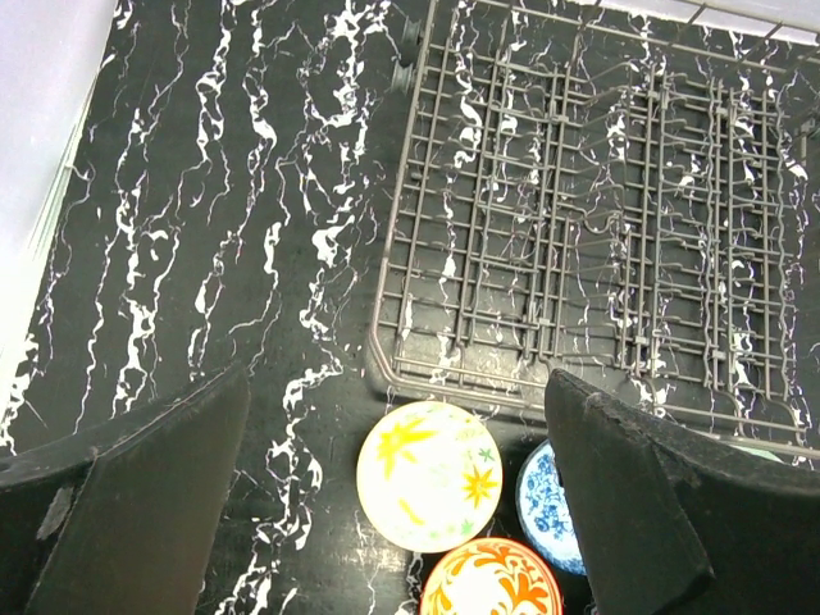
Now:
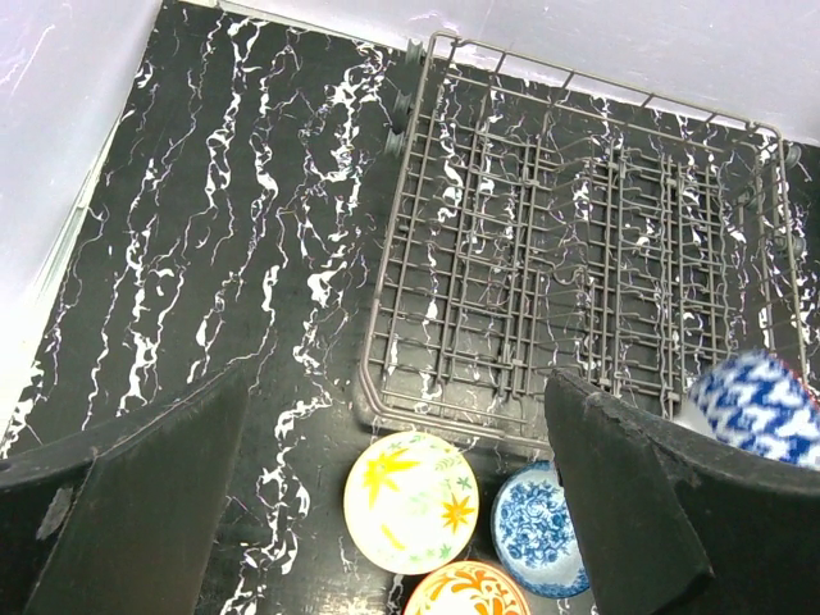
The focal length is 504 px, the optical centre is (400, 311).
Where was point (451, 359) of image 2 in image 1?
[471, 320]
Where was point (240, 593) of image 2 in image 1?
[253, 569]
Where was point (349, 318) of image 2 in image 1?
[358, 278]
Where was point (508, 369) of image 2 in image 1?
[533, 329]
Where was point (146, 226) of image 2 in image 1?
[136, 184]
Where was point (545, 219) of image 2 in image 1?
[575, 160]
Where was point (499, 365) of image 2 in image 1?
[523, 325]
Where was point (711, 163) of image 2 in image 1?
[769, 87]
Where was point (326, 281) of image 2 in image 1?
[332, 238]
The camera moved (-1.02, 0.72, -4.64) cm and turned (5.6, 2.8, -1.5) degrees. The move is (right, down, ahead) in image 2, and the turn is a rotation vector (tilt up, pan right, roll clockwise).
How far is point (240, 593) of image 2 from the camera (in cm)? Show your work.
Match in image 1: (253, 569)
Lens distortion: small
Corrected for the turn = (253, 569) rotated by (-5.6, -2.8, 1.5) degrees = (208, 635)
Disparity in y = 635 − 593 = 42 px
Pixels from centre = 635 − 311 = 324 px
Depth = (focal length × move down − pixels from centre × move ahead) ÷ disparity = (504 × 0.72 − 324 × (-4.64)) ÷ 42 = (362.88 − (-1503.36)) ÷ 42 = 1866.24 ÷ 42 = 44.4 cm
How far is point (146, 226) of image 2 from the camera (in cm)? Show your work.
Match in image 1: (136, 184)
Lens distortion: small
Corrected for the turn = (136, 184) rotated by (-5.6, -2.8, 1.5) degrees = (112, 225)
Disparity in x = 112 − 146 = -34 px
Pixels from centre = 112 − 400 = -288 px
Depth = (focal length × move right − pixels from centre × move ahead) ÷ disparity = (504 × (-1.02) − (-288) × (-4.64)) ÷ (-34) = (-514.08 − 1336.32) ÷ (-34) = -1850.4 ÷ (-34) = 54.4 cm
